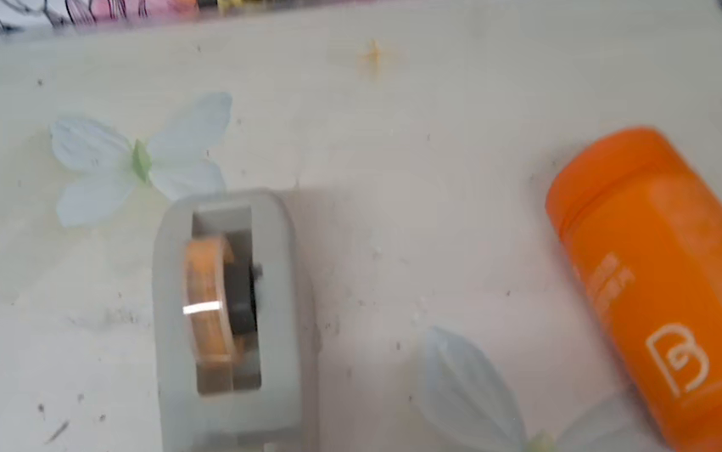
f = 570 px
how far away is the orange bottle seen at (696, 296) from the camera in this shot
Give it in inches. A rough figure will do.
8 in.

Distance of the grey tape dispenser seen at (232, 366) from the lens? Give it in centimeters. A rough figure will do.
19 cm.

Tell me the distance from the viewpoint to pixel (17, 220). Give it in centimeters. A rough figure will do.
29 cm.

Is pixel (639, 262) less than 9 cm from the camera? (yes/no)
No.

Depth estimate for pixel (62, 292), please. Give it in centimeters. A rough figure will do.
26 cm.

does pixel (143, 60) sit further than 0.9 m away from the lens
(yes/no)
No.

